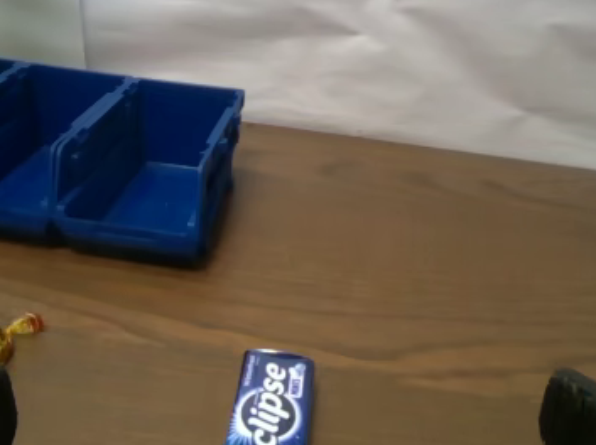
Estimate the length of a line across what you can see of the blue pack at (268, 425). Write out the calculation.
Actual size ≈ 3.6 cm
Endpoints: (230, 421), (307, 429)
Size in pixels = √((307 − 230)² + (429 − 421)²) = 77 px
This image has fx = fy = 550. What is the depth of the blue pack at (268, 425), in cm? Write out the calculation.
Distance = focal length × actual size / size in pixels = 550 × 3.6 / 77 = 25.7 cm
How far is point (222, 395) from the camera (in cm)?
30.0
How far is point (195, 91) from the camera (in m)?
0.480
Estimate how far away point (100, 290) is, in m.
0.362
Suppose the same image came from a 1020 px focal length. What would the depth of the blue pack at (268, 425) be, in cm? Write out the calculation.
Distance = focal length × actual size / size in pixels = 1020 × 3.6 / 77 = 47.7 cm
